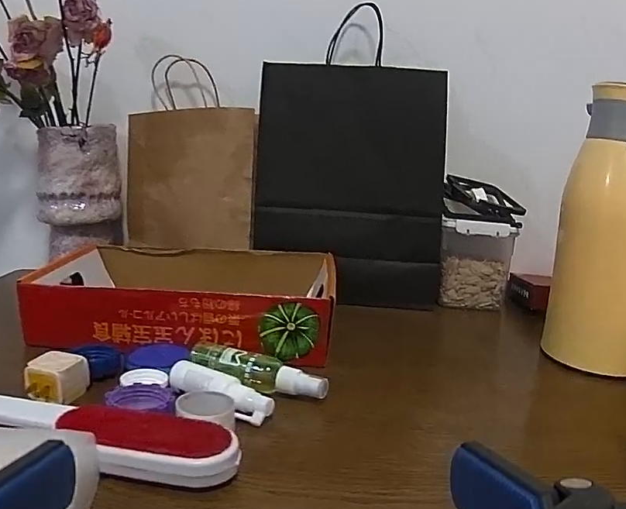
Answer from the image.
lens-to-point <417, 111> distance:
29.5 inches.
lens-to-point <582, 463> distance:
15.3 inches.
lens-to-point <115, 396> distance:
16.5 inches.
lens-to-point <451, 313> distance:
30.1 inches.
